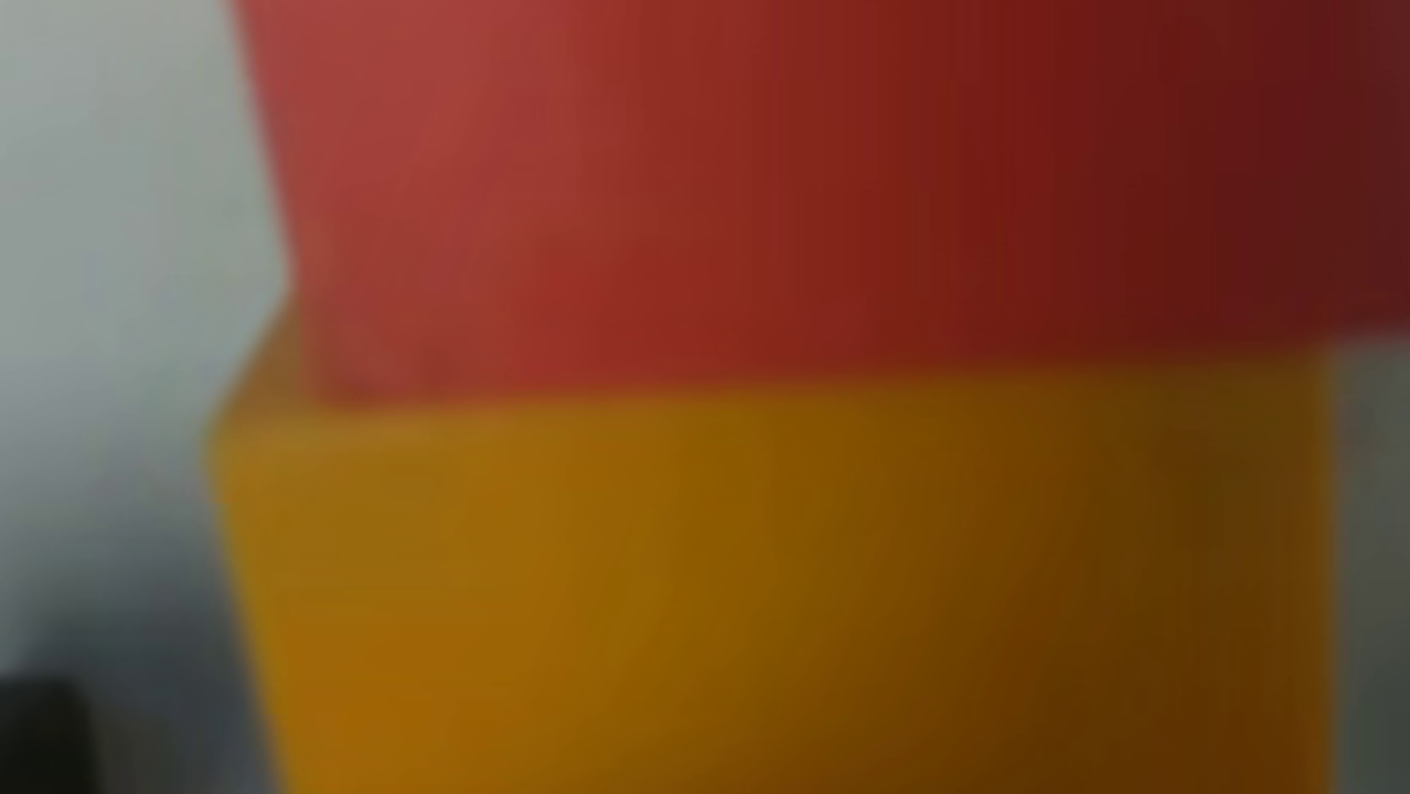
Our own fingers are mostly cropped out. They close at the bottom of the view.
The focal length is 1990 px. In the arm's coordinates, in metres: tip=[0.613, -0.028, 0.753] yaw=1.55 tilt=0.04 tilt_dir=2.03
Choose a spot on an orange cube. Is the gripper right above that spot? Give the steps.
Orange cube: at (776, 703)
Spot straight below the gripper: (795, 761)
Offset right in the picture ≈ -0.003 m
Offset up in the picture ≈ 0.020 m
Picture right, in the arm's axes = (cos(yaw), sin(yaw)) = (cos(1.55), sin(1.55)) = (0.021, 1.000)
Picture up, in the arm's axes = (-sin(yaw), cos(yaw)) = (-1.000, 0.021)
Move = offset right × picture right + offset up × picture up = -0.003 × (0.021, 1.000) + 0.020 × (-1.000, 0.021) = (-0.020, -0.003) m
Target = tip + move = (0.613, -0.028) + (-0.020, -0.003) = (0.593, -0.031) m
Distance to move = √((-0.020)² + (-0.003)²) = 0.02022 m
Lined up (within 0.02 m)? 0.02022 ≥ 0.02, so no
